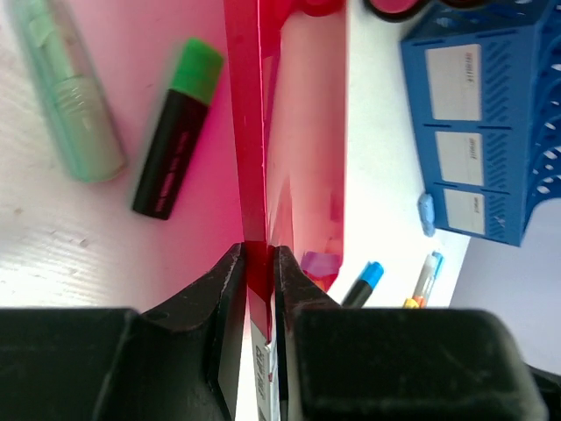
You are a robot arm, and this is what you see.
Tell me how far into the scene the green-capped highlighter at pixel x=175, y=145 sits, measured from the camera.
19.6 cm
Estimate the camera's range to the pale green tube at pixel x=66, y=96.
15.6 cm
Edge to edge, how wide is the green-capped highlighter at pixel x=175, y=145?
2.4 cm
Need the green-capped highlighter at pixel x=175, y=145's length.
10.6 cm
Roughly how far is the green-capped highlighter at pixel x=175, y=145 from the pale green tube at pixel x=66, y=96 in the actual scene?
5.8 cm
